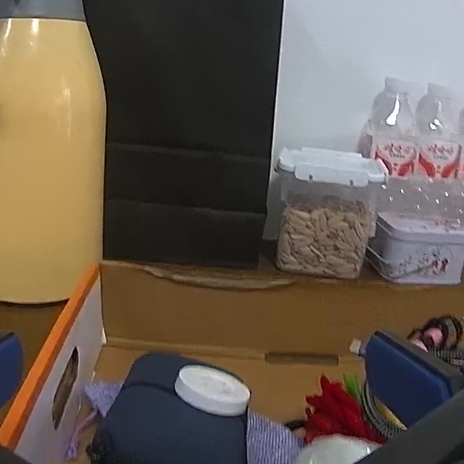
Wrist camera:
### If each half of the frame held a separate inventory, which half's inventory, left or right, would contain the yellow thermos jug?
left

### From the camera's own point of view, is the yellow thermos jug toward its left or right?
left

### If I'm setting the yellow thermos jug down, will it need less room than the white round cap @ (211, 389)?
no

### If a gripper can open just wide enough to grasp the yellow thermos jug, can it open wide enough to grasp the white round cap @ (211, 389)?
yes

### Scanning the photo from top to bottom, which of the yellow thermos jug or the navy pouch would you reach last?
the navy pouch

